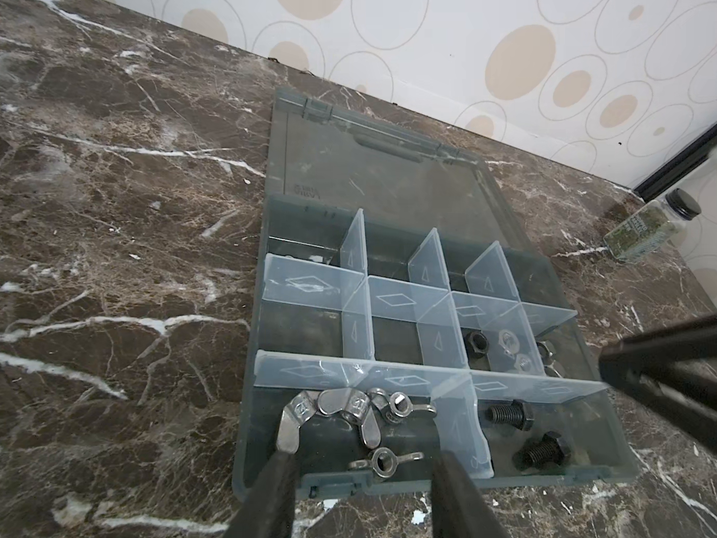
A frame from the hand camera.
Query: Checking alignment with the organizer box at (x=560, y=476): does the arm go left or right?
[A] right
[B] left
Result: [A]
Query: tcp to the organizer box at (x=560, y=476) along the approach axis, how far
[A] 189 mm
[B] 22 mm
[C] 93 mm
[D] 46 mm
Result: [C]
